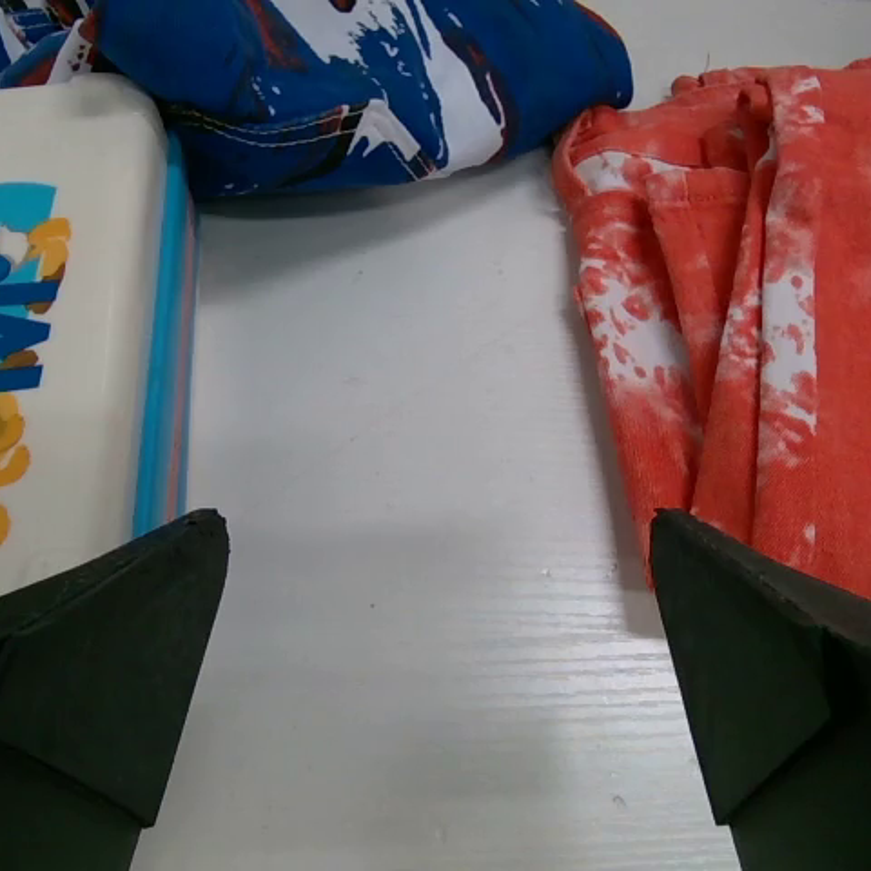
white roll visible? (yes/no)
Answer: No
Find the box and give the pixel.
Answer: <2, 327>
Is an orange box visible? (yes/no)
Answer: No
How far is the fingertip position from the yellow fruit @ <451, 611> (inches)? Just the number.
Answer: Not in the image
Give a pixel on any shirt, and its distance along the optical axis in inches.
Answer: <857, 309>, 9.6 inches
